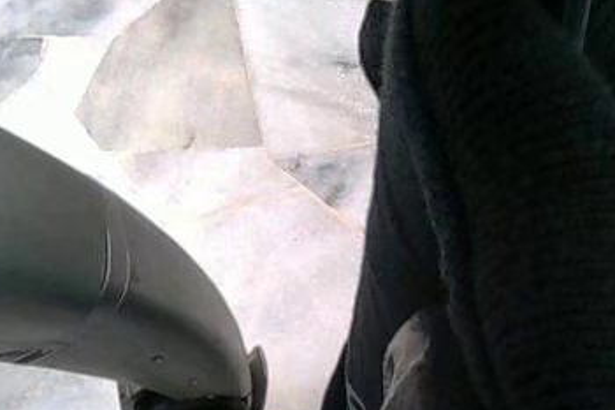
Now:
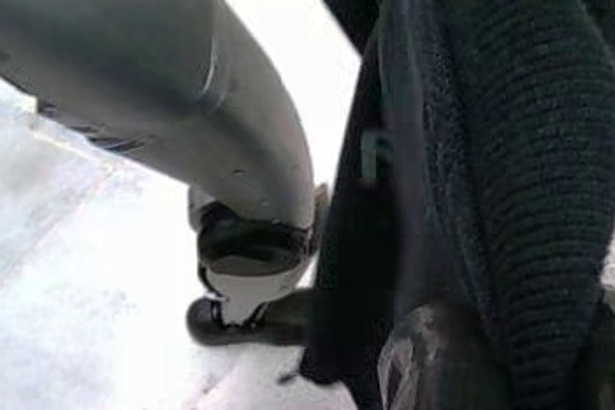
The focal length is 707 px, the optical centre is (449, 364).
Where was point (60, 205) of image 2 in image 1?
out of view
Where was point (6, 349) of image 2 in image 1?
out of view
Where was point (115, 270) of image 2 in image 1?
out of view
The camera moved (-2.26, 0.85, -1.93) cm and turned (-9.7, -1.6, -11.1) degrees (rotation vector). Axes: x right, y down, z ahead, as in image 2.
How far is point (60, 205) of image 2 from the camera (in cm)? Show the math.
In image 1: out of view, so can't triangulate
Depth by eye ≈ 87.3 cm
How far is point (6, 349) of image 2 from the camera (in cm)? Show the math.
In image 1: out of view, so can't triangulate
Depth by eye ≈ 83.2 cm
